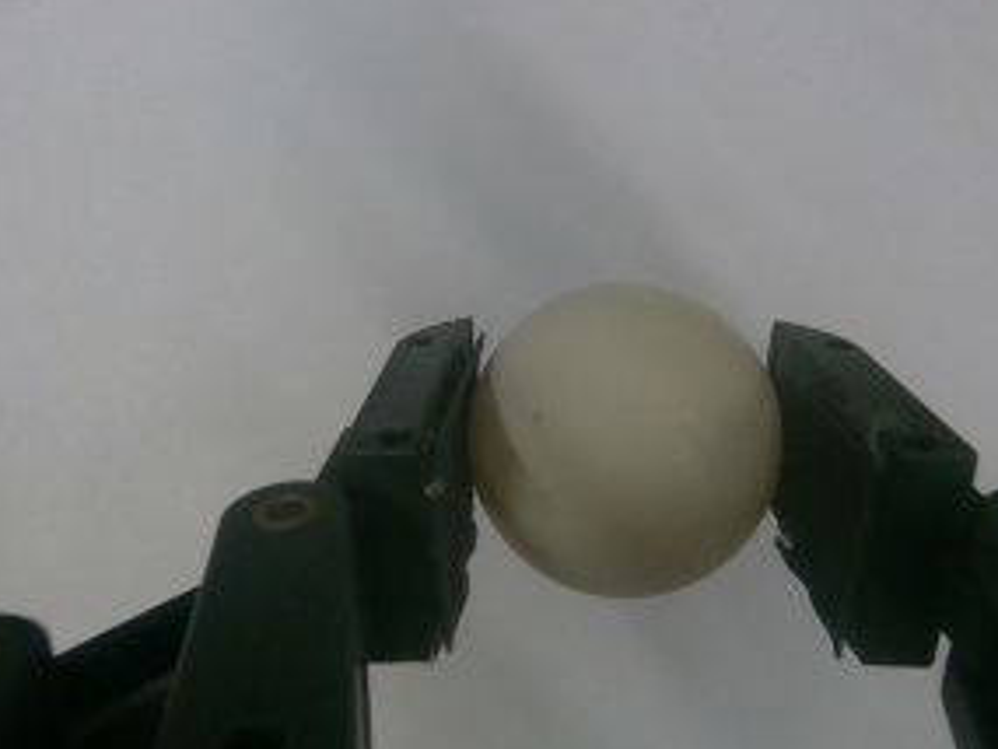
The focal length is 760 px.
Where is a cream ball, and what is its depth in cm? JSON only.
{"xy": [621, 439], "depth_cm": 7.8}
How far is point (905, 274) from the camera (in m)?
0.258
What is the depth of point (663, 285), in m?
0.243
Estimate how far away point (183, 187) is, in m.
0.224
